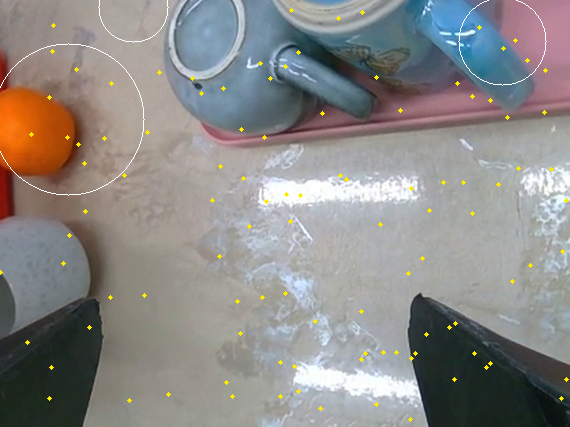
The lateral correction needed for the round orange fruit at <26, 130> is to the left.
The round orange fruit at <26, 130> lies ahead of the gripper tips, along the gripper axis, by 27 cm.
